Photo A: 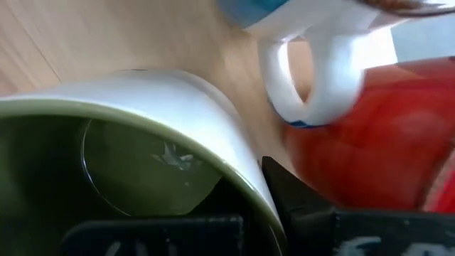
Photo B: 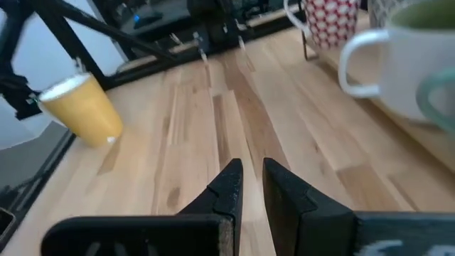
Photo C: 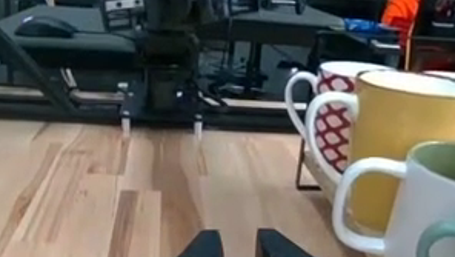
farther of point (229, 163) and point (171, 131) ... Point (171, 131).
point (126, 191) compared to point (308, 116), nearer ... Point (308, 116).
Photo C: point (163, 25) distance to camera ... 55.6 centimetres.
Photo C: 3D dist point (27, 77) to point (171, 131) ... 22.4 centimetres.
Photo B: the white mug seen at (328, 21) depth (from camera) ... 33.2 centimetres.
